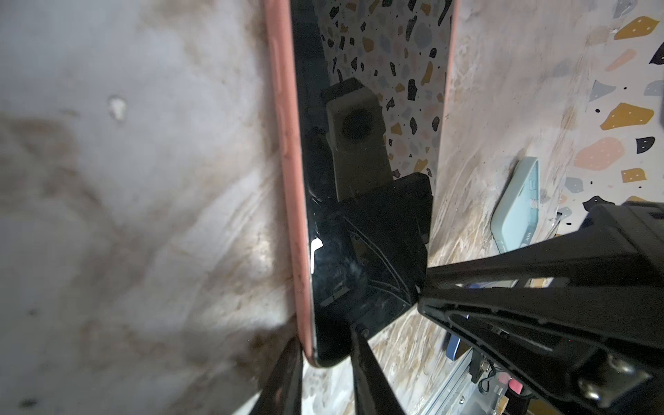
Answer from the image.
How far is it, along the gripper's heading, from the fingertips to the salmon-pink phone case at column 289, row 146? Along the gripper's pointing direction, the salmon-pink phone case at column 289, row 146 lies ahead of the fingertips by 7 millimeters.
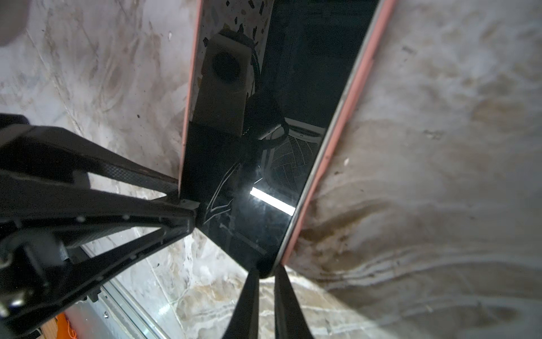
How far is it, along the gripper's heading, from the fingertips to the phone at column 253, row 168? Along the gripper's pointing direction, the phone at column 253, row 168 lies ahead of the fingertips by 22 millimeters.
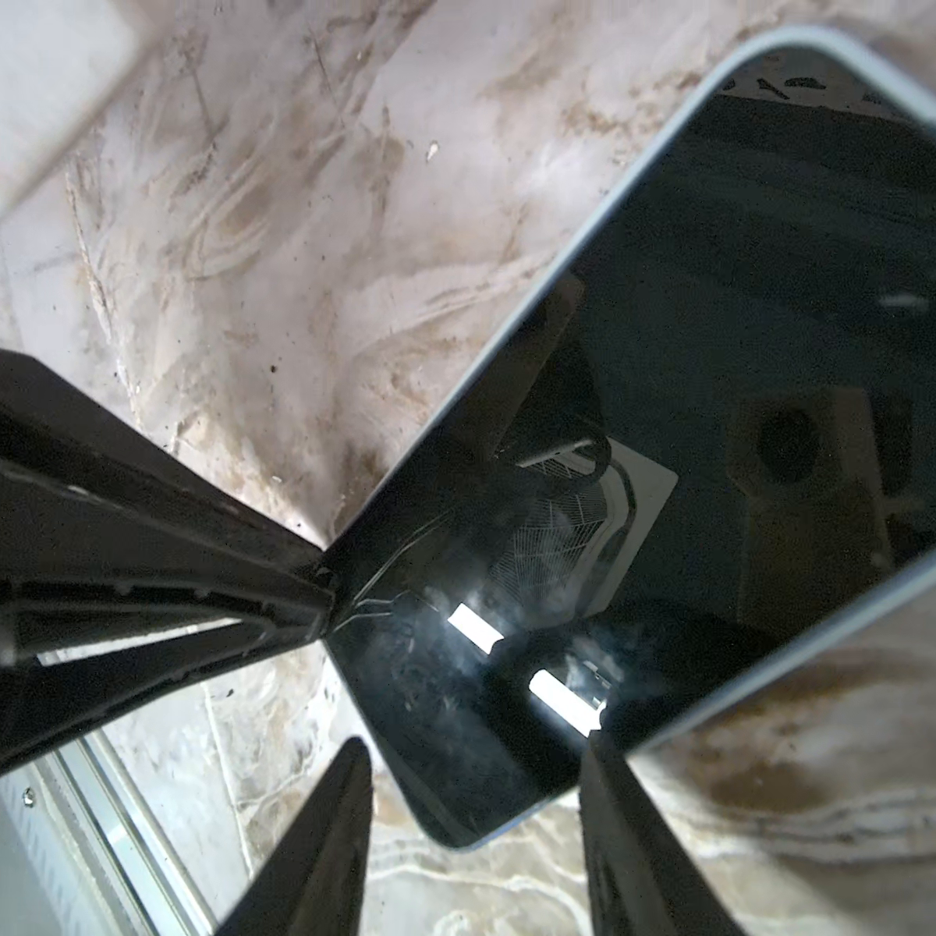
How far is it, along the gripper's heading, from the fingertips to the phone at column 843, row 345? Along the gripper's pointing direction, the phone at column 843, row 345 lies ahead of the fingertips by 21 millimeters.
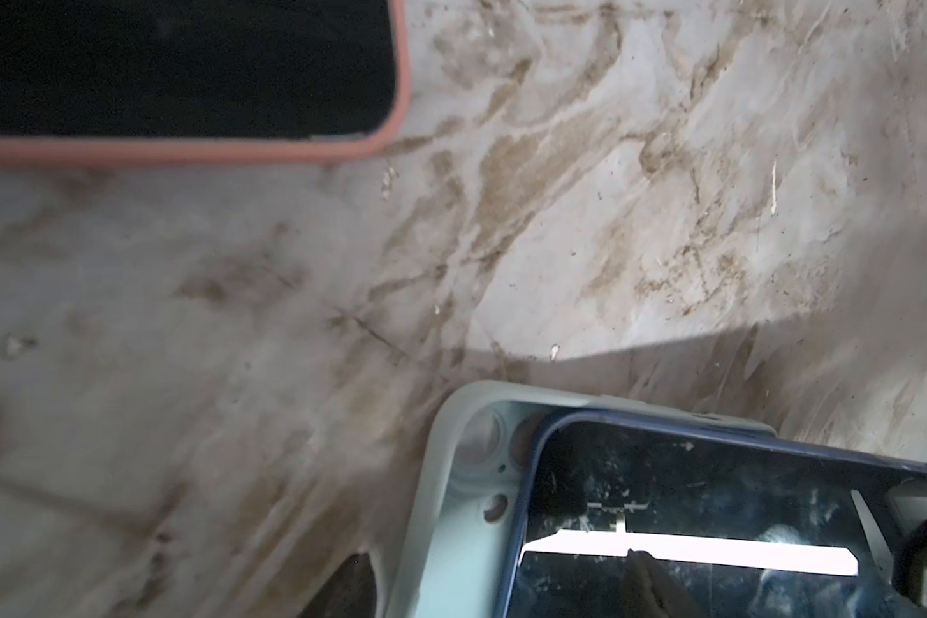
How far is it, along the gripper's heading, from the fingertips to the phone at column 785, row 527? Along the gripper's pointing direction, the phone at column 785, row 527 lies ahead of the fingertips by 26 millimeters.
